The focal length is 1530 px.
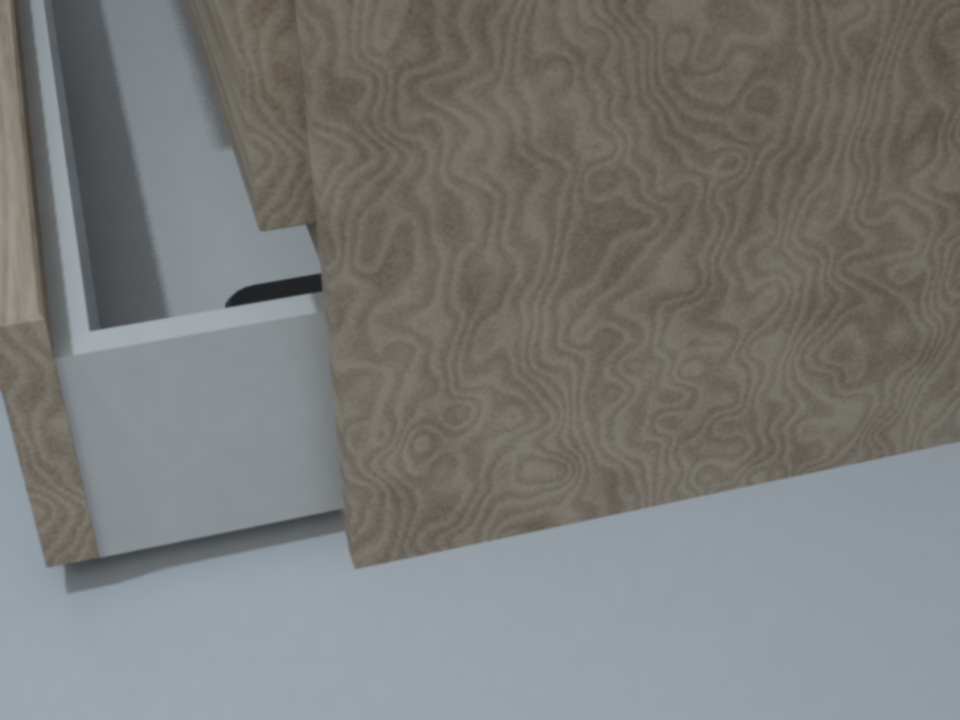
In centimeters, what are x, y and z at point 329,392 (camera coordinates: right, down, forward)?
(-3.5, 0.7, 35.2)

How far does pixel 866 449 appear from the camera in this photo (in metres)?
0.392

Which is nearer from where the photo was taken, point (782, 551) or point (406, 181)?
point (406, 181)

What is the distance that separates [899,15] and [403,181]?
0.110 meters

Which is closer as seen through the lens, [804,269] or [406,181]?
[406,181]

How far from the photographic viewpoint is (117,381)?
0.334 m

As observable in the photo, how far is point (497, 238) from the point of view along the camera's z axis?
0.324 metres

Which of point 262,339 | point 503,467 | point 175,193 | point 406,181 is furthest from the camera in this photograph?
point 175,193

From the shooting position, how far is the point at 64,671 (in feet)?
1.122

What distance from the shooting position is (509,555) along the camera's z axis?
369 mm

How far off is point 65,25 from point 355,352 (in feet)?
1.092

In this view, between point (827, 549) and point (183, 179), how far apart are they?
247mm

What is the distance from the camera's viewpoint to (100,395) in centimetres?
33.5

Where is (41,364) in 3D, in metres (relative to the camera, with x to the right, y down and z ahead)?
(-0.093, 0.001, 0.324)

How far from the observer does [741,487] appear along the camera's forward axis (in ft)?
1.271

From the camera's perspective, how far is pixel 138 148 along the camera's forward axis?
519 millimetres

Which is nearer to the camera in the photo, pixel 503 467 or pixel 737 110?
pixel 737 110

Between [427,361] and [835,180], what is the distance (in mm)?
99

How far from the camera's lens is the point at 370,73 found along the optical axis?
29.4 cm

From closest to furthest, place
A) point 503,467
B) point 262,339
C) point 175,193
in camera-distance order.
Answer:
point 262,339
point 503,467
point 175,193

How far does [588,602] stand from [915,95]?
135mm

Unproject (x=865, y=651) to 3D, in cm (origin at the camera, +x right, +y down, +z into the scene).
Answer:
(8.6, 6.5, 34.2)

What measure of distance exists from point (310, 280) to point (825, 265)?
152 mm
